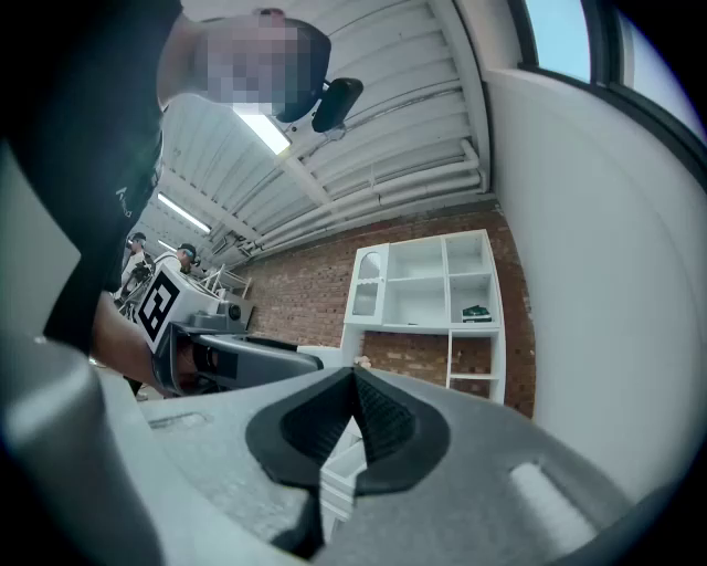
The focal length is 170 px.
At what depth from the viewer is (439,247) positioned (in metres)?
1.259

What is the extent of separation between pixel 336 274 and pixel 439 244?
1.247 metres

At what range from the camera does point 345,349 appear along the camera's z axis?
1.226m

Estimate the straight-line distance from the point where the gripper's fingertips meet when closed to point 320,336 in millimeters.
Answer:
1780

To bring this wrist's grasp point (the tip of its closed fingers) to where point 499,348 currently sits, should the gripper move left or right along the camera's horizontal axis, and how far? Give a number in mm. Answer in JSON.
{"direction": "right", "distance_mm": 798}

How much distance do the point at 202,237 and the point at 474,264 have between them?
589.6 centimetres

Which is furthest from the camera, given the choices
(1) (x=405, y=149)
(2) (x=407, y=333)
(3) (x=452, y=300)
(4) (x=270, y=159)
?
(4) (x=270, y=159)

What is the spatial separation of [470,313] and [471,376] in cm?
36.0

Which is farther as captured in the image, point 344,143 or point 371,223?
point 371,223

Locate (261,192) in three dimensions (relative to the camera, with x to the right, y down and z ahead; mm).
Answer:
(-1595, -1492, 2460)

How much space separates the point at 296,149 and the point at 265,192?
1120 mm

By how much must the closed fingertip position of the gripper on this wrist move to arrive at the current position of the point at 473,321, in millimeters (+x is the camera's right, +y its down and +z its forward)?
(695, 186, 727)

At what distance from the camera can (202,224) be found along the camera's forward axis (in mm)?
3061

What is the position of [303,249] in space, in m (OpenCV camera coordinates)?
(-0.875, -0.524, 2.766)

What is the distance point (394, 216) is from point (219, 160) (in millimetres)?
2858

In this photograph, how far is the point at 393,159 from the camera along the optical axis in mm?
1713

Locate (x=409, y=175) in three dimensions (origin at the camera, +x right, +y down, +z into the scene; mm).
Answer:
(543, -1036, 1452)

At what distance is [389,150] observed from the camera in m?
1.627

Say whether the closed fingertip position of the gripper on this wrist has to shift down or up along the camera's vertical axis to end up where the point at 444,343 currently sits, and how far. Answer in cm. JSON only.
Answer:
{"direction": "down", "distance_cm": 43.0}

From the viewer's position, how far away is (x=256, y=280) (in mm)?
3205

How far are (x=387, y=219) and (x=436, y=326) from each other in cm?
155.8

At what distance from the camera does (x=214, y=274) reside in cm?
283.5

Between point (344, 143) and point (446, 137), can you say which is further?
point (344, 143)

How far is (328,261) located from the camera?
2.266 metres

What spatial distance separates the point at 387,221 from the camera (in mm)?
2049

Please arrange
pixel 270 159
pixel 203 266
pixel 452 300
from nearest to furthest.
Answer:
1. pixel 452 300
2. pixel 270 159
3. pixel 203 266

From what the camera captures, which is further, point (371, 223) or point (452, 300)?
point (371, 223)
